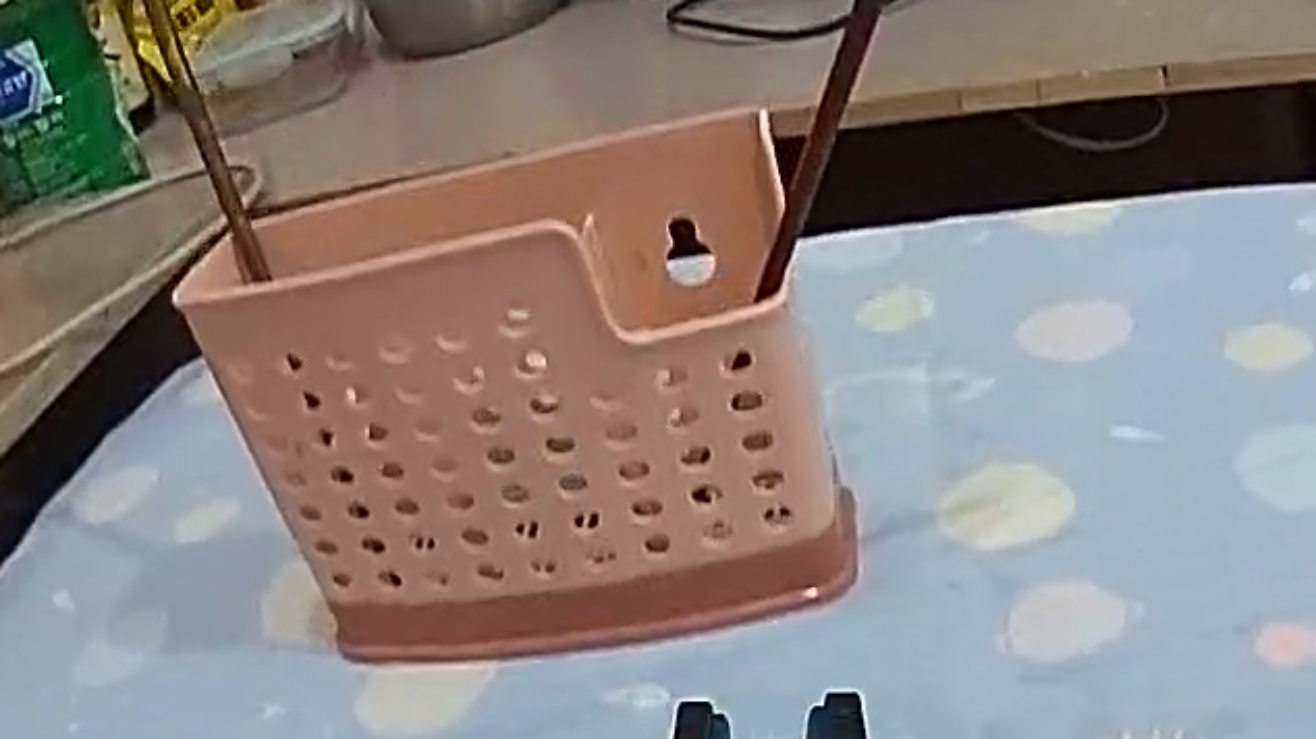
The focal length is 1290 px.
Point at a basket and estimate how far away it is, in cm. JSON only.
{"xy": [507, 424], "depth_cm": 37.6}
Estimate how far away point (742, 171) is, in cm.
39.4
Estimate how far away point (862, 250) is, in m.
0.620
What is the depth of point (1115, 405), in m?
0.467
